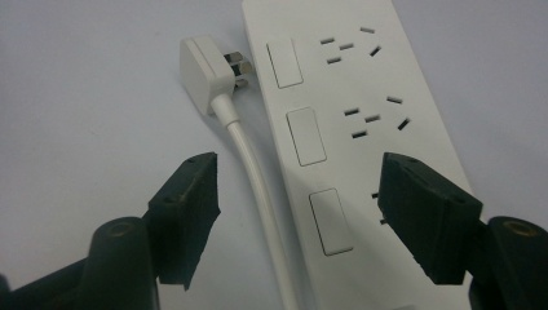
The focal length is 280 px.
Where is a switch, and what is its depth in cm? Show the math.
Pixel: (330, 217)
Edge pixels: (322, 191), (339, 252)
Size in pixels = √((339 - 322)² + (252 - 191)²) = 63 px
Physical size ≈ 2.9 cm
Distance = focal length · physical size / size in pixels = 280 · 2.9 / 63 = 12.9 cm
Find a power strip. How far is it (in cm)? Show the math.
Pixel: (353, 110)
Edge pixels: (283, 172), (445, 131)
Size in pixels = √((445 - 283)² + (172 - 131)²) = 167 px
Physical size ≈ 8.3 cm
Distance = focal length · physical size / size in pixels = 280 · 8.3 / 167 = 13.9 cm
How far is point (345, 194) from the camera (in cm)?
13.6
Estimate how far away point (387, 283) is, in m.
0.124
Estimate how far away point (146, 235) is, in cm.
6.2
